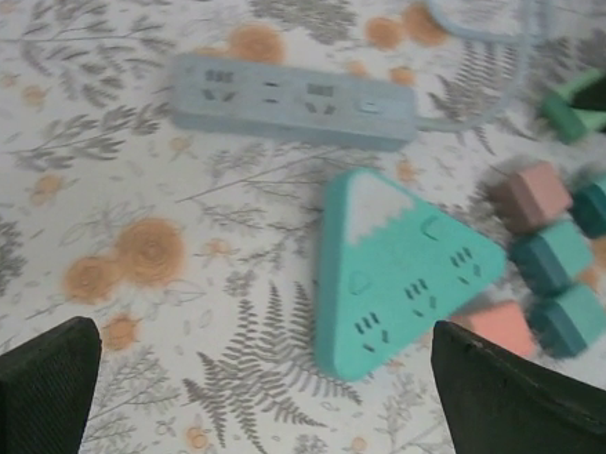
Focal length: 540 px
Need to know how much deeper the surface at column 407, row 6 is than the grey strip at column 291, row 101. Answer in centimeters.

8.9 centimeters

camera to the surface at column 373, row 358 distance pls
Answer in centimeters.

34.1 centimeters

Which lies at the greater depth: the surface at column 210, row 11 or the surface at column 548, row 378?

the surface at column 210, row 11

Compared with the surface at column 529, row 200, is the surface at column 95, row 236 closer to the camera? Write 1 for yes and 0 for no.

1

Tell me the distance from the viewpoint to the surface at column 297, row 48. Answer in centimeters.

42.0 centimeters

